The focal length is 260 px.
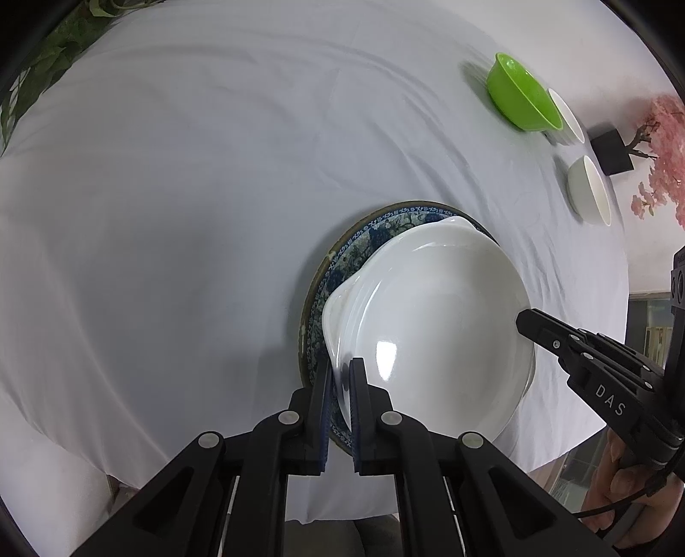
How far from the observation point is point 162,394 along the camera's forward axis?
10.8cm

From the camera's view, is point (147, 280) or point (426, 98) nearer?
point (147, 280)

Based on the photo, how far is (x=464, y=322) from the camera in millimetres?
163

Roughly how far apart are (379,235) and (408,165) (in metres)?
0.058

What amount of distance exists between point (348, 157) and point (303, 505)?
0.222 meters

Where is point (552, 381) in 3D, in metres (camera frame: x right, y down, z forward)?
(0.229, 0.093, 0.211)

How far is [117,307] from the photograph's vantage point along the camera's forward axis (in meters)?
0.102

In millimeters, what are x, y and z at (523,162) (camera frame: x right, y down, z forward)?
(195, -146, 208)

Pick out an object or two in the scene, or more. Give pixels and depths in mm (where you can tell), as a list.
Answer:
- white plate (433, 330): 156 mm
- larger blue patterned plate (343, 266): 140 mm
- pink blossom ornament (659, 154)

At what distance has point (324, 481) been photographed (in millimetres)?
135

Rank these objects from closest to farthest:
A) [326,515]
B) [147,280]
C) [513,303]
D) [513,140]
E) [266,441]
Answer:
[266,441] → [147,280] → [326,515] → [513,303] → [513,140]

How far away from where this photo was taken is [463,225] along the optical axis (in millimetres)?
150

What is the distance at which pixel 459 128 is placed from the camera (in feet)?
0.583

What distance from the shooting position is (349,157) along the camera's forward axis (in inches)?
5.72

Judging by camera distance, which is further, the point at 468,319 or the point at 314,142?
the point at 468,319

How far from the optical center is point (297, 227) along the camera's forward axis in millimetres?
135

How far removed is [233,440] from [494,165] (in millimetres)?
265

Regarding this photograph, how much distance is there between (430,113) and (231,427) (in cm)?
26.0
